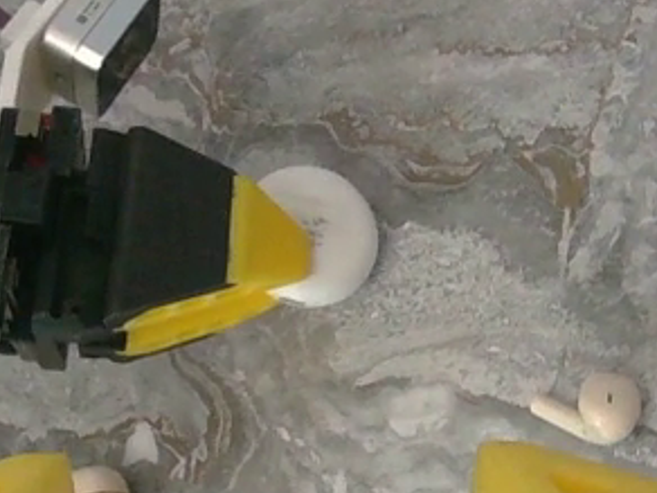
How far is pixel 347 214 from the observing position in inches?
12.22

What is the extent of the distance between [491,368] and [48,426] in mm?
227

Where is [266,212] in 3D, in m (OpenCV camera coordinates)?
(-0.019, -0.011, 0.271)

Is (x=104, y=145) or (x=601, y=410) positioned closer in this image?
(x=601, y=410)

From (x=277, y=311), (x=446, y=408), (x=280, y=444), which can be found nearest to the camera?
(x=446, y=408)

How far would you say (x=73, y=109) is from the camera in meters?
0.26

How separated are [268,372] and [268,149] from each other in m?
0.10

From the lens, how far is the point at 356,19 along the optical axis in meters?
0.37

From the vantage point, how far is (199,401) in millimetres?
348

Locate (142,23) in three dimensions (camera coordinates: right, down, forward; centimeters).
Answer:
(-6.4, -7.7, 29.6)

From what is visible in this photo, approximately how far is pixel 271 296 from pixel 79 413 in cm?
14.7

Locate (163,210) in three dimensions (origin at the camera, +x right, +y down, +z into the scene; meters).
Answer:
(-0.049, -0.011, 0.258)

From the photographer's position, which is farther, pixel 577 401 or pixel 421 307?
pixel 421 307

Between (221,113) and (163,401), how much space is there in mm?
134

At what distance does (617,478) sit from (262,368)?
254 mm

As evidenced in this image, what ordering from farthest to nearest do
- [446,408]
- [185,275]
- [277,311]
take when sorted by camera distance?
1. [277,311]
2. [446,408]
3. [185,275]

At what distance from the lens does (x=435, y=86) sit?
326mm

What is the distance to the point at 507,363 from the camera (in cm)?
27.0

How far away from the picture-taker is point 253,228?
26.7 centimetres

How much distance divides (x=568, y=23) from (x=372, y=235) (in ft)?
0.32

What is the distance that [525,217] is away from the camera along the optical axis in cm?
28.2

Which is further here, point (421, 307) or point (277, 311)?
point (277, 311)

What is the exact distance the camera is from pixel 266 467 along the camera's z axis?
316 millimetres
